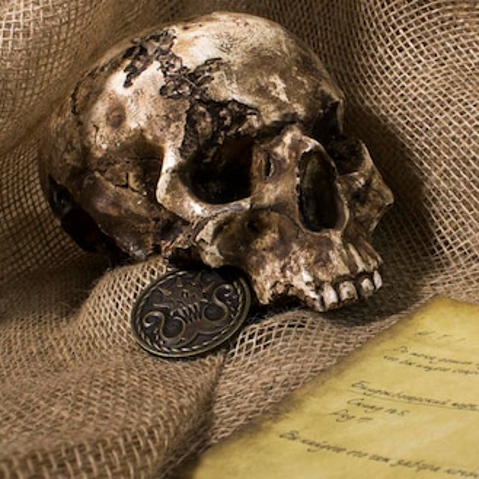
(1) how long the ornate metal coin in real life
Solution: 46 millimeters.
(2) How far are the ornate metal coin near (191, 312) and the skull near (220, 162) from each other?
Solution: 59 millimeters.
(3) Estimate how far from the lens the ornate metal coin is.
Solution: 526 millimeters.
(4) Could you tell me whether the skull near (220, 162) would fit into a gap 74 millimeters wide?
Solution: No.
